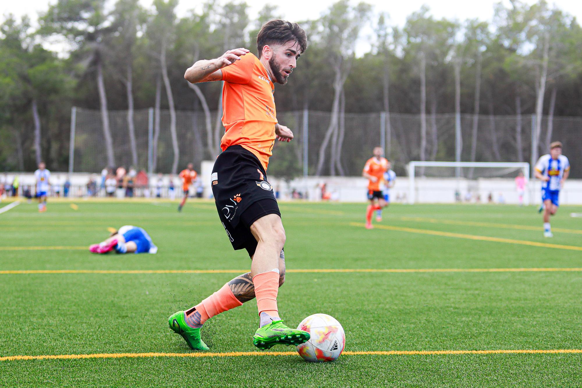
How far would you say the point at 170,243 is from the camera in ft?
34.5

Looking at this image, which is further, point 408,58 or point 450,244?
point 408,58

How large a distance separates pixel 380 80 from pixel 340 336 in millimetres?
55345

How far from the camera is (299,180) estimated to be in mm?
41188

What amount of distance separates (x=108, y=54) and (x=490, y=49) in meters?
35.9

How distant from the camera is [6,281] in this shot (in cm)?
603

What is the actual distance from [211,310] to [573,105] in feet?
191

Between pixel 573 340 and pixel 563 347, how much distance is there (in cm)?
24

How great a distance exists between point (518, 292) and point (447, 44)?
178 feet

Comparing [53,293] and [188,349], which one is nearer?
[188,349]

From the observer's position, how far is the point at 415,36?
55750mm

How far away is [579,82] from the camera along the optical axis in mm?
53500

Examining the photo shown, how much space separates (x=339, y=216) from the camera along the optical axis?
20.9 metres

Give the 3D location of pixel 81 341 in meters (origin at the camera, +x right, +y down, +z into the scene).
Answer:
(-1.28, 0.90, 3.62)

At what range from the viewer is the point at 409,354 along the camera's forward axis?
3.37 m

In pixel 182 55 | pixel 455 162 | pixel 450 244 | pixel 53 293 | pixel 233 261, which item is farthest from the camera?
pixel 182 55

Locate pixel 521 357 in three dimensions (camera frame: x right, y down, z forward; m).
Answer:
(1.30, 0.92, 3.33)

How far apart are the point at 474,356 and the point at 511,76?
55.6 m

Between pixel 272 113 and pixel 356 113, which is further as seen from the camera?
pixel 356 113

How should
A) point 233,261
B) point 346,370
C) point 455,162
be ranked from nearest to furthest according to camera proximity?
point 346,370, point 233,261, point 455,162

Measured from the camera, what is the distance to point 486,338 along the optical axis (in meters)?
3.77

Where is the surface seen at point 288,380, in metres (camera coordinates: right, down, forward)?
(-0.01, 0.91, 2.86)

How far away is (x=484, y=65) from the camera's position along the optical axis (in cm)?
5738
